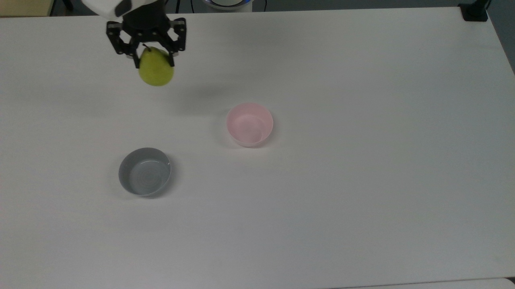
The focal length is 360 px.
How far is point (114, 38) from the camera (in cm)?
64.3
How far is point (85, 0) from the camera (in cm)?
52.3
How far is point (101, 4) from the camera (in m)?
0.52
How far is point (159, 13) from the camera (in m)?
0.60
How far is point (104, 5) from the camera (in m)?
0.52
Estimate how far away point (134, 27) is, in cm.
60.2
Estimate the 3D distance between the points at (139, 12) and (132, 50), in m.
0.12
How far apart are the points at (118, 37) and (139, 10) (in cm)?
10.7
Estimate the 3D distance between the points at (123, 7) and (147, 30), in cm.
10.9
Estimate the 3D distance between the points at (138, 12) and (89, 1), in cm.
7.6
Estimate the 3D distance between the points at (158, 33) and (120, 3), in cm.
12.3
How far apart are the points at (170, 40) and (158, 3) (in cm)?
11.3
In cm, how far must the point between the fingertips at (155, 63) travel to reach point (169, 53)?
4.9
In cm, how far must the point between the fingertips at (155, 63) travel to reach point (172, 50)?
6.2
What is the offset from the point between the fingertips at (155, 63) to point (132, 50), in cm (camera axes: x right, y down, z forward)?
-2.7, -1.2, -5.5
